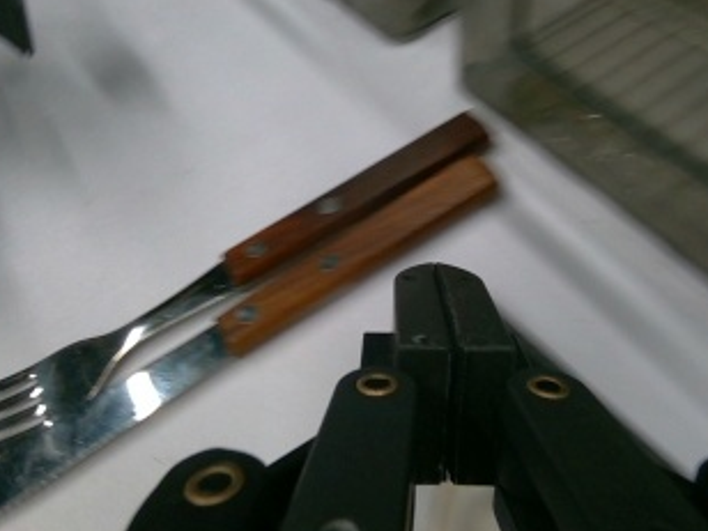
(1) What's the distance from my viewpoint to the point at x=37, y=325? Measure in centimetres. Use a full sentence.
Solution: The point at x=37, y=325 sits 16.7 cm from the camera.
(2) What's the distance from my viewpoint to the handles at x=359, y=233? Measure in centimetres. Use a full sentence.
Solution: The handles at x=359, y=233 sits 15.1 cm from the camera.
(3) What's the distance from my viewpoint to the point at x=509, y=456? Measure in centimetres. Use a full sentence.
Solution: The point at x=509, y=456 sits 6.9 cm from the camera.
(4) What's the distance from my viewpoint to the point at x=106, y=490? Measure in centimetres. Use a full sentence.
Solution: The point at x=106, y=490 sits 13.5 cm from the camera.
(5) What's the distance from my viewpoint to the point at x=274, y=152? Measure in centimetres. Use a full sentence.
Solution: The point at x=274, y=152 sits 19.1 cm from the camera.
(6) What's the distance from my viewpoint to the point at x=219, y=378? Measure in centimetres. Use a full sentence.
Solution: The point at x=219, y=378 sits 14.6 cm from the camera.
